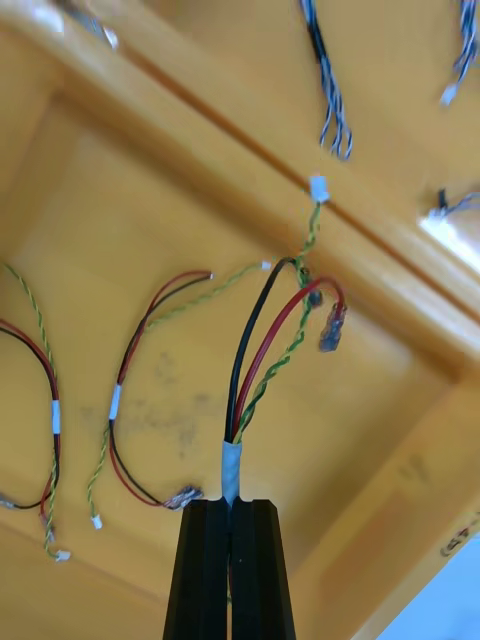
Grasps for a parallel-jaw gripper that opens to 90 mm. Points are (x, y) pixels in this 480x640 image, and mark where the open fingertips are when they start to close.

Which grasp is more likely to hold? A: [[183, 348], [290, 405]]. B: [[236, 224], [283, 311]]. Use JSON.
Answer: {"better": "A", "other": "slips"}

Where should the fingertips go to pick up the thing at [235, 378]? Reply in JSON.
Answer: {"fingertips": [[227, 413], [263, 368]]}

